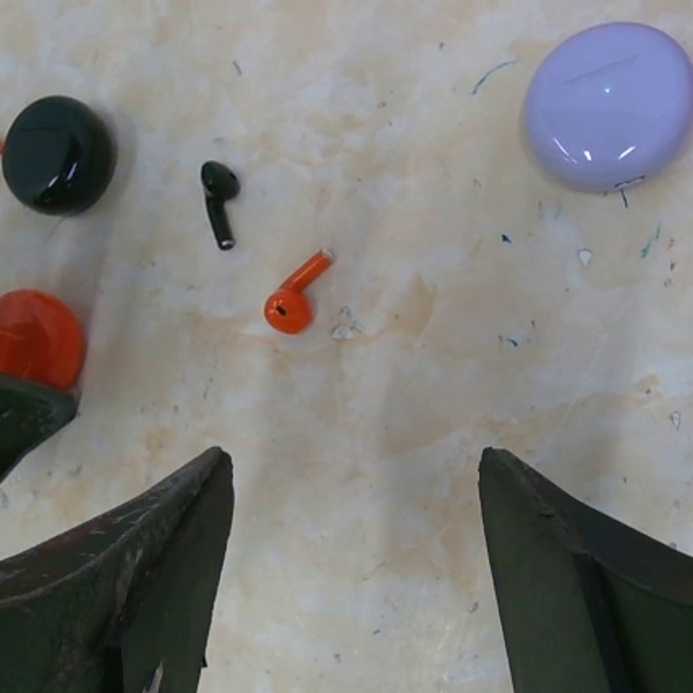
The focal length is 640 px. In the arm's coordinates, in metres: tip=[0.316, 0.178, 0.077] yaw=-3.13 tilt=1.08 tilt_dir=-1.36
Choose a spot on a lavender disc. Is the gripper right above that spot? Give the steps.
Lavender disc: at (611, 106)
Spot straight below the gripper: (427, 471)
Error right in the picture ~ 0.062 m
Error up in the picture ~ 0.102 m
Picture right, in the arm's axes = (cos(yaw), sin(yaw)) = (cos(-3.13), sin(-3.13)) = (-1.000, -0.012)
Picture up, in the arm's axes = (-sin(yaw), cos(yaw)) = (0.012, -1.000)
Move = error right * picture right + error up * picture up = 0.062 * (-1.000, -0.012) + 0.102 * (0.012, -1.000) = (-0.061, -0.103) m
New position = tip + move = (0.316, 0.178) + (-0.061, -0.103) = (0.255, 0.075) m
Distance to move = sqrt((-0.061)**2 + (-0.103)**2) = 0.120 m
Lined up (within 0.02 m)? 0.120 >= 0.02, so no
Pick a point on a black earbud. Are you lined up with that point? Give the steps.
Black earbud: at (219, 199)
Spot straight below the gripper: (427, 471)
Error right in the picture ~ -0.078 m
Error up in the picture ~ 0.102 m
Picture right, in the arm's axes = (cos(yaw), sin(yaw)) = (cos(-3.13), sin(-3.13)) = (-1.000, -0.012)
Picture up, in the arm's axes = (-sin(yaw), cos(yaw)) = (0.012, -1.000)
Move = error right * picture right + error up * picture up = -0.078 * (-1.000, -0.012) + 0.102 * (0.012, -1.000) = (0.079, -0.101) m
New position = tip + move = (0.316, 0.178) + (0.079, -0.101) = (0.395, 0.077) m
Distance to move = sqrt(0.079**2 + (-0.101)**2) = 0.128 m
Lined up (within 0.02 m)? 0.128 >= 0.02, so no
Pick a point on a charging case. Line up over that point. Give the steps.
Charging case: at (59, 154)
Spot straight below the gripper: (427, 471)
Error right in the picture ~ -0.145 m
Error up in the picture ~ 0.126 m
Picture right, in the arm's axes = (cos(yaw), sin(yaw)) = (cos(-3.13), sin(-3.13)) = (-1.000, -0.012)
Picture up, in the arm's axes = (-sin(yaw), cos(yaw)) = (0.012, -1.000)
Move = error right * picture right + error up * picture up = -0.145 * (-1.000, -0.012) + 0.126 * (0.012, -1.000) = (0.147, -0.124) m
New position = tip + move = (0.316, 0.178) + (0.147, -0.124) = (0.463, 0.054) m
Distance to move = sqrt(0.147**2 + (-0.124)**2) = 0.192 m
Lined up already (within 0.02 m)? 0.192 >= 0.02, so no
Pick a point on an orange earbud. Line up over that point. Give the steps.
Orange earbud: at (295, 295)
Spot straight below the gripper: (427, 471)
Error right in the picture ~ -0.044 m
Error up in the picture ~ 0.061 m
Picture right, in the arm's axes = (cos(yaw), sin(yaw)) = (cos(-3.13), sin(-3.13)) = (-1.000, -0.012)
Picture up, in the arm's axes = (-sin(yaw), cos(yaw)) = (0.012, -1.000)
Move = error right * picture right + error up * picture up = -0.044 * (-1.000, -0.012) + 0.061 * (0.012, -1.000) = (0.045, -0.060) m
New position = tip + move = (0.316, 0.178) + (0.045, -0.060) = (0.361, 0.118) m
Distance to move = sqrt(0.045**2 + (-0.060)**2) = 0.075 m
Lined up already (within 0.02 m)? 0.075 >= 0.02, so no
